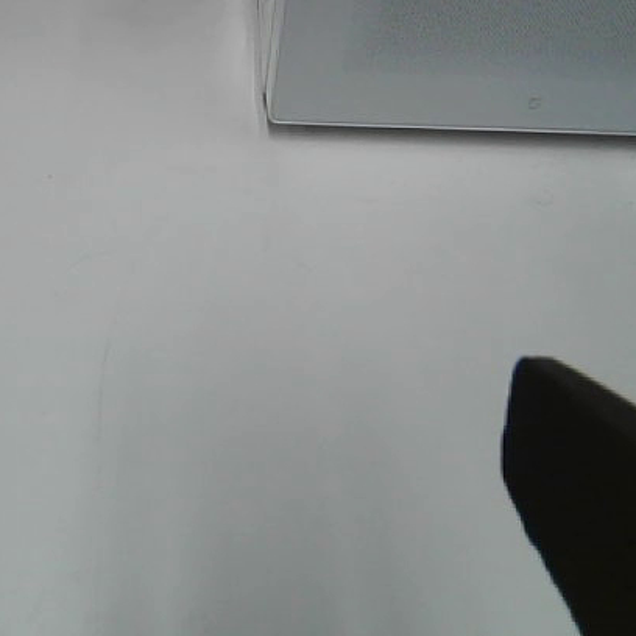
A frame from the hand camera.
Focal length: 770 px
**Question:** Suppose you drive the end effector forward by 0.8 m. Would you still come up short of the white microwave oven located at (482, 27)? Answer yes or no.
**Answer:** no

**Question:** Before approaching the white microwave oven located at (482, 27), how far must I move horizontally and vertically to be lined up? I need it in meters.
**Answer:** About 0.169 m to the right and 0.041 m up.

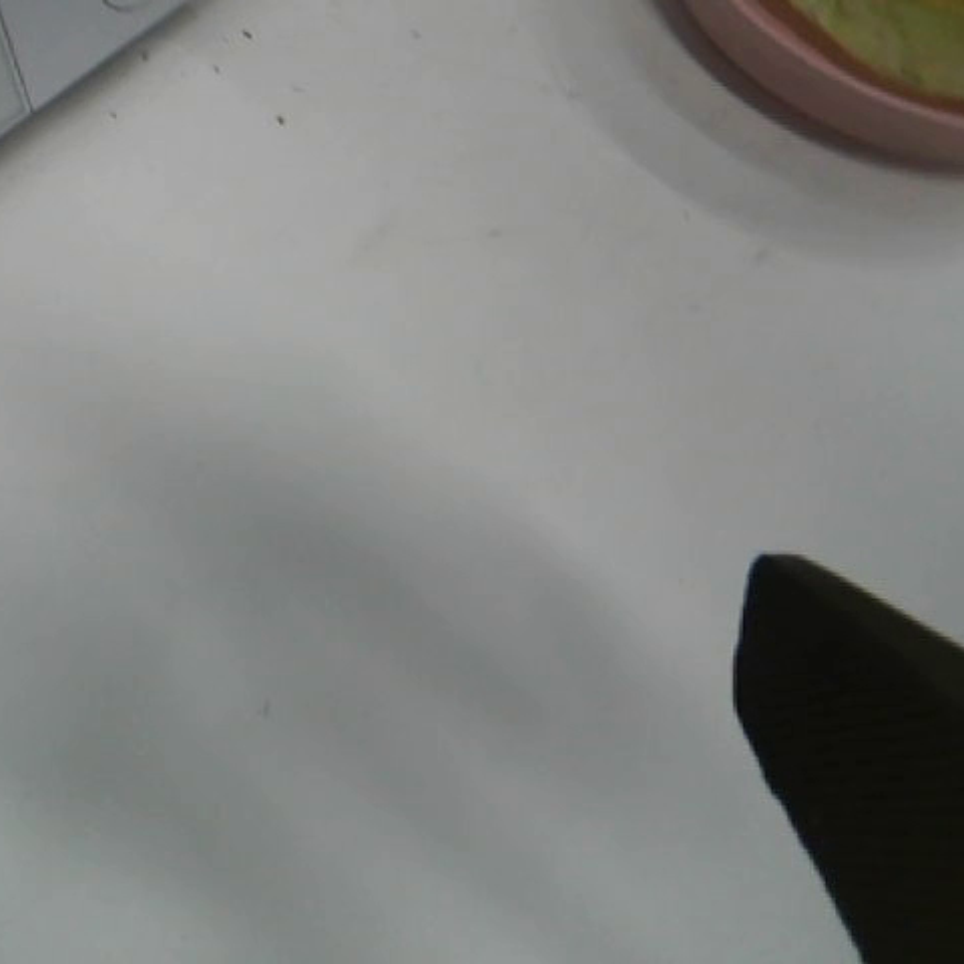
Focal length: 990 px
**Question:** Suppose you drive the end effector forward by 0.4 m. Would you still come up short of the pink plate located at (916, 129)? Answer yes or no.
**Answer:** no

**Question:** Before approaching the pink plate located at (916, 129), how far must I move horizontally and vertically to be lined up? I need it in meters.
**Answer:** About 0.166 m to the right and 0.053 m up.

